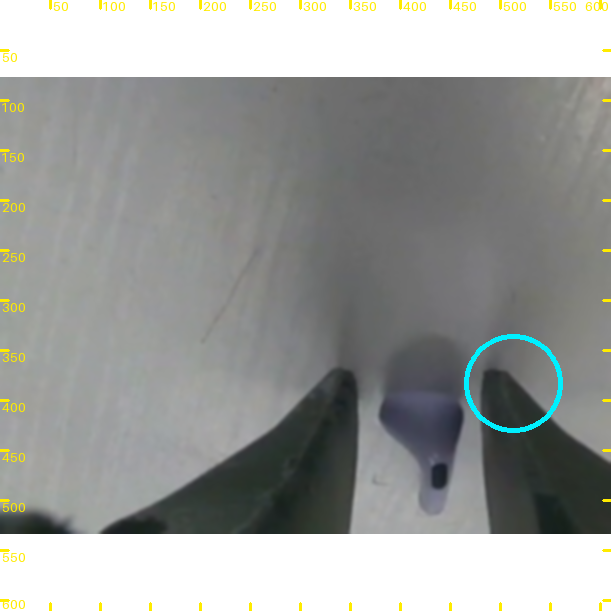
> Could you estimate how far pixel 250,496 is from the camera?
~8.7 centimeters.
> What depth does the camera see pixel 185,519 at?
~7.9 centimeters.
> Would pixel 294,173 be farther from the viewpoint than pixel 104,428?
Nope.
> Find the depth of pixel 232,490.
~8.9 centimeters.
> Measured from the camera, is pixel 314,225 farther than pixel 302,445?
Yep.
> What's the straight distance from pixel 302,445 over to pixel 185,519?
~2.7 centimeters.
